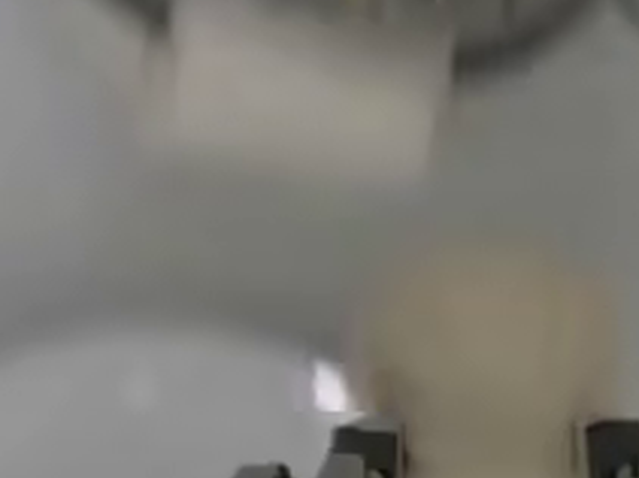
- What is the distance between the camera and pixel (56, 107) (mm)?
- Roughly 479 mm from the viewpoint.
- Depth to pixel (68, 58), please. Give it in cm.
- 48.3 cm from the camera.
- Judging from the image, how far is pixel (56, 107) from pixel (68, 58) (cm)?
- Best guess: 2.4 cm.
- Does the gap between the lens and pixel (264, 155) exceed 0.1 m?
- Yes
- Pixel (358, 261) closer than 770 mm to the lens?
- Yes
